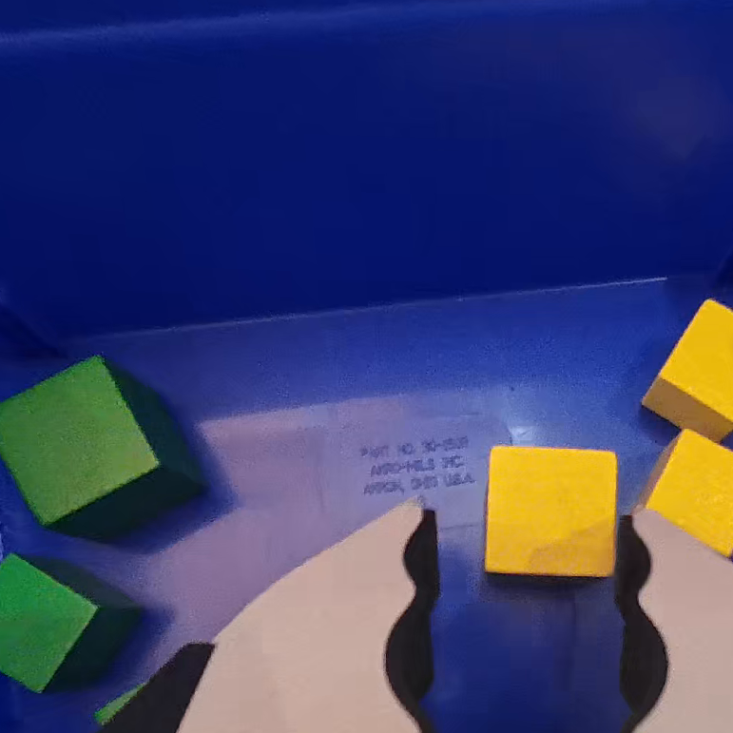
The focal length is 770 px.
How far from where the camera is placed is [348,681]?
3.30 inches

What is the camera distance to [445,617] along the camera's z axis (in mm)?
163

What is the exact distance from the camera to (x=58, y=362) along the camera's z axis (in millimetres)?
195

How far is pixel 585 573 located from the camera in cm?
13.7

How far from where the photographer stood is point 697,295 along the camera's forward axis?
179 millimetres

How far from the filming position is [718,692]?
7.4 cm

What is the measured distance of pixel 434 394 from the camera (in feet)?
0.593

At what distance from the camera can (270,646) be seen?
0.091 meters

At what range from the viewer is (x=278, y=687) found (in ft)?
0.276
